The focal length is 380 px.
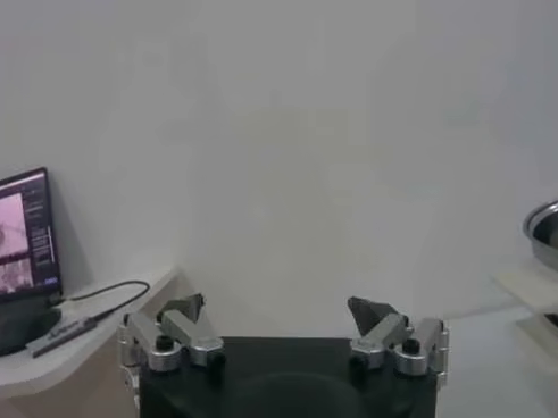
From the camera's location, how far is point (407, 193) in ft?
2.10

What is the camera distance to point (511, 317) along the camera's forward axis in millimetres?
605

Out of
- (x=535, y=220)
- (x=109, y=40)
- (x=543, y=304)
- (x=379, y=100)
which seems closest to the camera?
(x=543, y=304)

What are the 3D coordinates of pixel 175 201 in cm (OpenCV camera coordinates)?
(-20.0, -1.4, 71.4)

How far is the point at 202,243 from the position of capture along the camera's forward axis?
2.341 feet

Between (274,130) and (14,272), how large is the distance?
0.59m

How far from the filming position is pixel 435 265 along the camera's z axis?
0.64m

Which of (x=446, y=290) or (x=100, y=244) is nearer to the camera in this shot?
(x=446, y=290)

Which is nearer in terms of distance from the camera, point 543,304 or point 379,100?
point 543,304

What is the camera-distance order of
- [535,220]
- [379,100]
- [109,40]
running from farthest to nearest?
[109,40]
[379,100]
[535,220]

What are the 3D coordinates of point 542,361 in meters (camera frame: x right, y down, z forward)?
(0.226, 0.131, 0.328)

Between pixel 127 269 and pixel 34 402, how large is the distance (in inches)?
16.92

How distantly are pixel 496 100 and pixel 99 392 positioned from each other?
953 millimetres

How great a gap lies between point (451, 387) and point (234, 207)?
0.44 m

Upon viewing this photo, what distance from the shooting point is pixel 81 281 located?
2.515ft

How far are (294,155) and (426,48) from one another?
10.59 inches

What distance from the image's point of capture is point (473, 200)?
0.62m

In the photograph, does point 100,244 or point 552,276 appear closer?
point 552,276

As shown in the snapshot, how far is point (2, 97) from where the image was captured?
752 millimetres

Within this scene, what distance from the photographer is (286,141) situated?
66.6 cm

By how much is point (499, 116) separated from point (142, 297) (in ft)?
2.04

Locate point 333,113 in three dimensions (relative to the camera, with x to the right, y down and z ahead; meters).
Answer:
(0.092, -0.163, 0.647)

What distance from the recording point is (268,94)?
26.11 inches
